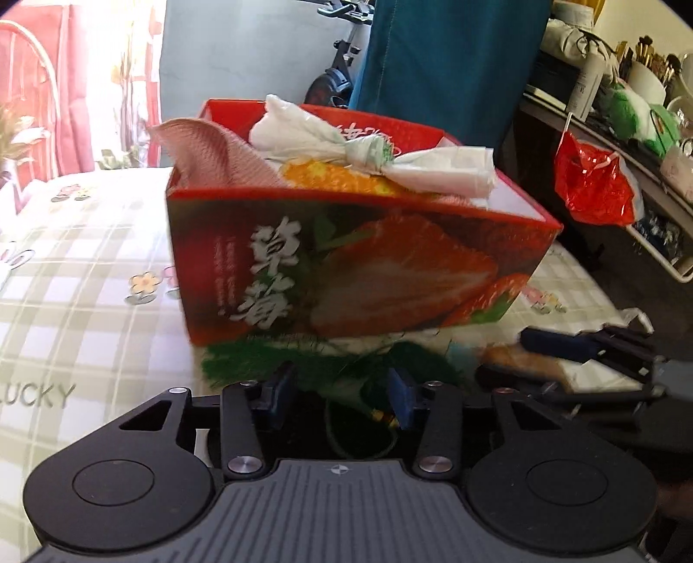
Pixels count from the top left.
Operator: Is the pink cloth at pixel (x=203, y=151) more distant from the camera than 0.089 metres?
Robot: Yes.
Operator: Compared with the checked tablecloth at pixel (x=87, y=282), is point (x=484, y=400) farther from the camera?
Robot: No.
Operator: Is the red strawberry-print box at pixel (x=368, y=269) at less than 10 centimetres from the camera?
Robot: No.
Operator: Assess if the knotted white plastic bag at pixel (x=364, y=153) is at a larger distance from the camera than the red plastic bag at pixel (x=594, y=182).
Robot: No.
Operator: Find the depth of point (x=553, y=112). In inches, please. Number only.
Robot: 16.7
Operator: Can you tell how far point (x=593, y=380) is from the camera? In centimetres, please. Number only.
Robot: 28.3
